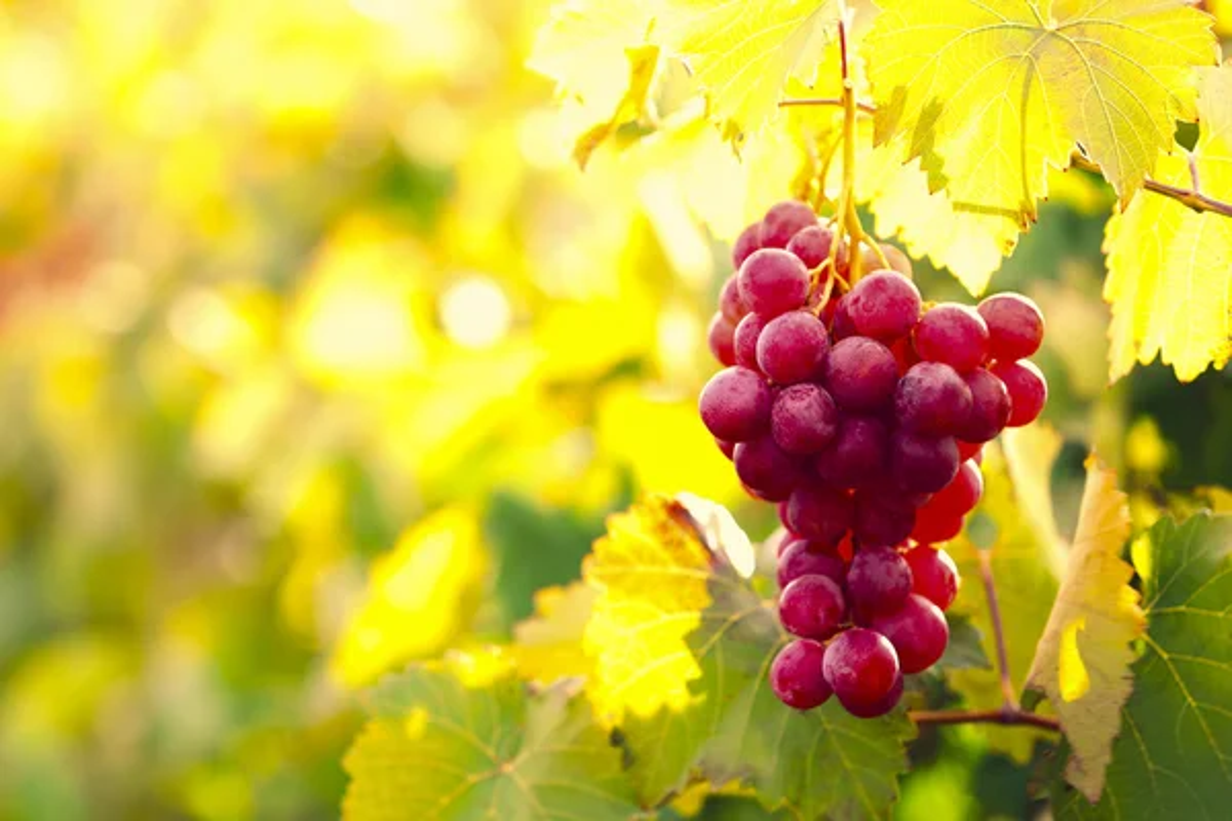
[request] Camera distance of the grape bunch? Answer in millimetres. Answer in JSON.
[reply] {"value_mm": 619}
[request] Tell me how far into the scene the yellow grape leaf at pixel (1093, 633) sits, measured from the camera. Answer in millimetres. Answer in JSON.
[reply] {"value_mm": 652}
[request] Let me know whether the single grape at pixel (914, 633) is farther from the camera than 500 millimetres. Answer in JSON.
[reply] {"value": true}
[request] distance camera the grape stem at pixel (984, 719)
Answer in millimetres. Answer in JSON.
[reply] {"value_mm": 696}
